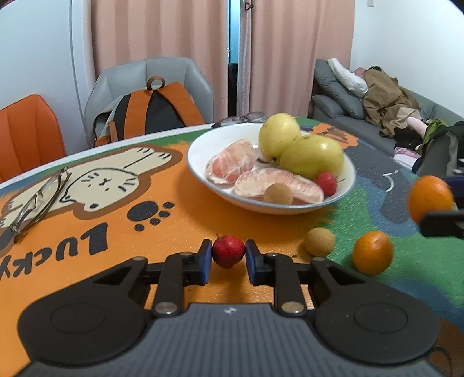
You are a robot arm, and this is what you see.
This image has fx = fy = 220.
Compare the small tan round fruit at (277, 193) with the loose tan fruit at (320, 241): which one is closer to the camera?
The loose tan fruit
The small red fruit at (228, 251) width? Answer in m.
0.024 m
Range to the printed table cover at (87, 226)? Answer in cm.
19.8 cm
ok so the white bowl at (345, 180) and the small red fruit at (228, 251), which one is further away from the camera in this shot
The white bowl
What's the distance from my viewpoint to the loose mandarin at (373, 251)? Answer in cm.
14.1 cm
